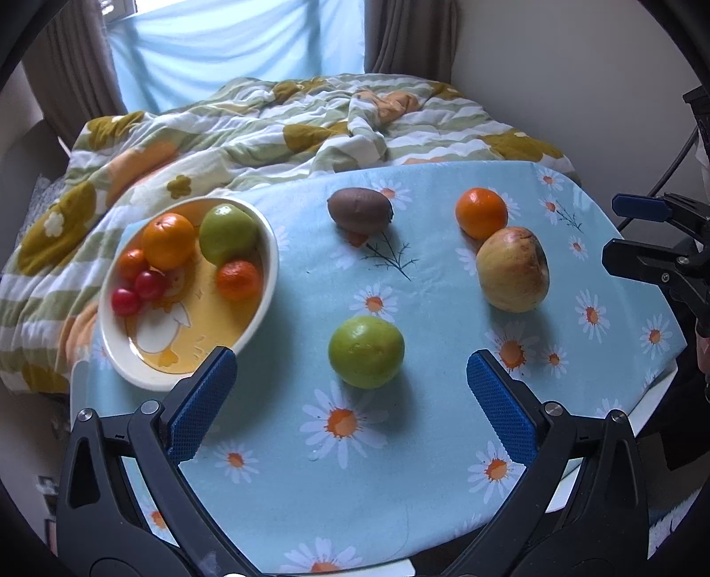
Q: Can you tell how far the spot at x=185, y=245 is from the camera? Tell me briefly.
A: Somewhere near 22.2 cm.
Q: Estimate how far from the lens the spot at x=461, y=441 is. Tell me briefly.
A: I'd estimate 16.5 cm.
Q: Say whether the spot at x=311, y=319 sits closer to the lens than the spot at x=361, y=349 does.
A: Nope.
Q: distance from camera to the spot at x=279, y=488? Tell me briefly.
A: 14.5 cm.
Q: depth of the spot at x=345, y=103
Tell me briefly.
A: Approximately 78.3 cm.
